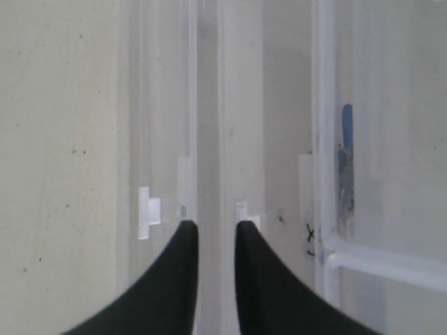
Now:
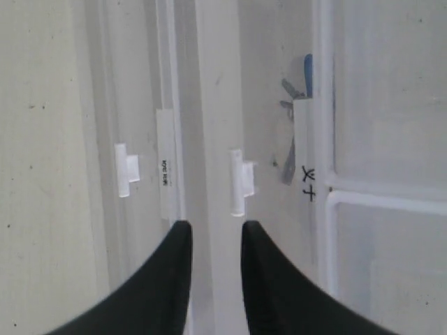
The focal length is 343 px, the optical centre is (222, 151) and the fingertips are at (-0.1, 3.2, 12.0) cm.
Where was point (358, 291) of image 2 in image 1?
out of view
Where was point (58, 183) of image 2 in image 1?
[89, 222]
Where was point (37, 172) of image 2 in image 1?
[72, 210]
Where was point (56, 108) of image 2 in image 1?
[96, 153]
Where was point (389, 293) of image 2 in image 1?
out of view
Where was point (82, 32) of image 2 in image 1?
[124, 85]
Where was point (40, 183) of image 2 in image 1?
[74, 221]
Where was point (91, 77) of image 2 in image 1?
[129, 125]
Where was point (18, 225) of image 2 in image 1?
[49, 259]
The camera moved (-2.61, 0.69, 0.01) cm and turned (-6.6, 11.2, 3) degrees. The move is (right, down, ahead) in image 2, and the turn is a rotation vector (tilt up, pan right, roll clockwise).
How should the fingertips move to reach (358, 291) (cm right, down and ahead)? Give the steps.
Match in image 1: out of view, so can't triangulate
Estimated depth ≈ 13.9 cm
Right of the camera = (x - centre x) * depth / focal length = (358 - 222) * 13.9 / 343 = 5.5 cm
Down from the camera = (y - centre y) * depth / focal length = (291 - 151) * 13.9 / 343 = 5.7 cm
From the fingertips = (right, down, depth) - fingertips = (5.5, 5.7, 13.9) - (-0.1, 3.2, 12.0) = (5.6, 2.5, 1.9) cm
If I closed now, would that point be between the fingertips? no
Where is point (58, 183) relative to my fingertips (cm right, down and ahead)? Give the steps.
Match in image 1: (89, 222)
Lens distortion: small
Without the rotation = (89, 222) rotated by (6.6, -11.2, -3) degrees = (11, 196)
Shift in x = 11 - 58 = -47 px
Pixels from centre = 11 - 222 = -211 px
Depth = (focal length * move right - pixels from centre * move ahead) / shift = (343 * (-2.61) - (-211) * 0.01) / (-47) = (-895.23 - (-2.11)) / (-47) = -893.12 / (-47) = 19.0 cm
Right of the camera = (x - centre x) * depth / focal length = (58 - 222) * 19.0 / 343 = -9.1 cm
Down from the camera = (y - centre y) * depth / focal length = (183 - 151) * 19.0 / 343 = 1.8 cm
From the fingertips = (right, down, depth) - fingertips = (-9.1, 1.8, 19.0) - (-0.1, 3.2, 12.0) = (-9.0, -1.4, 7.0) cm
If I closed now, would that point be between the fingertips? no
